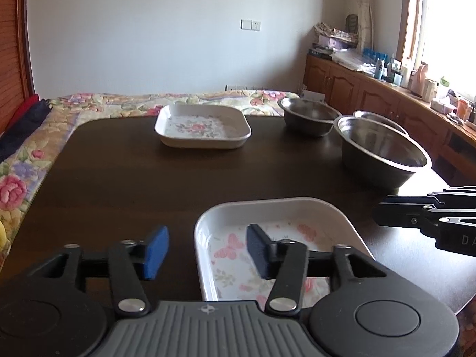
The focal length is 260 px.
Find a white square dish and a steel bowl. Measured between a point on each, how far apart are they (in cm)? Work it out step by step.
White square dish: pixel (220, 127), depth ≈ 42.8 cm
Steel bowl: pixel (318, 121), depth ≈ 39.1 cm
Gap across the image ≈ 16.0 cm
Depth gap = 42.8 - 39.1 = 3.7 cm
Straight-line distance = √(gap across the image² + depth gap²) = √(16.0² + 3.7²) = 16.4 cm
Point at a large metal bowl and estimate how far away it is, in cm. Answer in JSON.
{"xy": [387, 166], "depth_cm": 26.7}
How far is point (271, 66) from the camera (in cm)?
205.5
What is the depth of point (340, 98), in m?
1.70
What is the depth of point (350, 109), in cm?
160.3
